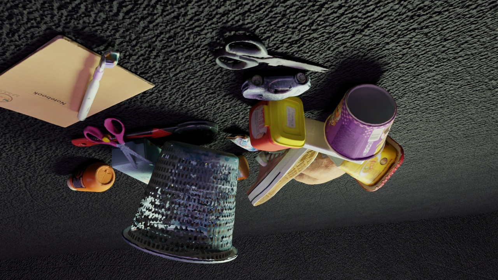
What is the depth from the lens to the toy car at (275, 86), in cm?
53.1
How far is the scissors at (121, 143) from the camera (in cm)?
64.3
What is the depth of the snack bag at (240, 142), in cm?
74.3
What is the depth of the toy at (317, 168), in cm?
90.6
